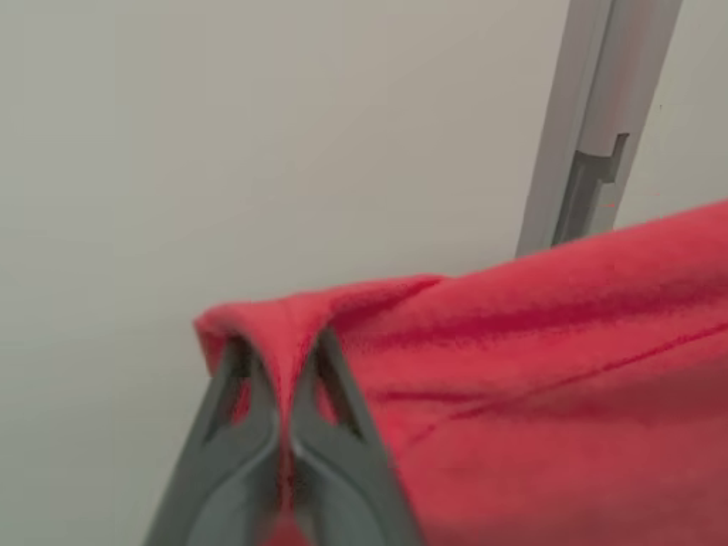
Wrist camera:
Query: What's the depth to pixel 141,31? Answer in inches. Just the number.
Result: 11.8
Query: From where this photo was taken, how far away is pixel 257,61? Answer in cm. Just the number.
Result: 32.4
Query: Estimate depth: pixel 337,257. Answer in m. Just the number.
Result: 0.405
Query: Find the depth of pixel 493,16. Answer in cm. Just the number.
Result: 34.8
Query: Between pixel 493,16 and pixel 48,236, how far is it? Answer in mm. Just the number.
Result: 250
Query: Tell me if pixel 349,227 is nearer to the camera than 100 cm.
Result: Yes.
